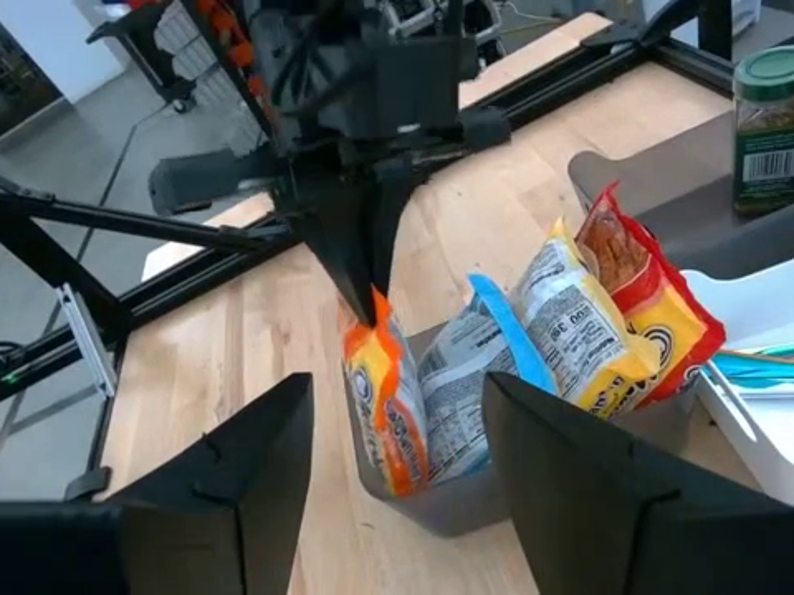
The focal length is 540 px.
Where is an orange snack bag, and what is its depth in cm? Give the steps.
Pixel: (377, 356)
Edge pixels: (370, 327), (412, 494)
Span in pixels = √((412 - 370)² + (494 - 327)²) = 172 px
Actual span ≈ 9.1 cm
Depth = focal length × actual span / span in pixels = 540 × 9.1 / 172 = 28.6 cm
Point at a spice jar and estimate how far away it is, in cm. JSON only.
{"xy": [774, 80], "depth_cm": 33.0}
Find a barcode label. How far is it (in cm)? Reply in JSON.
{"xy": [766, 166], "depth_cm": 36.3}
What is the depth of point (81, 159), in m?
4.462
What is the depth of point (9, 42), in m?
4.747
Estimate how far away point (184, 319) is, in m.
0.686
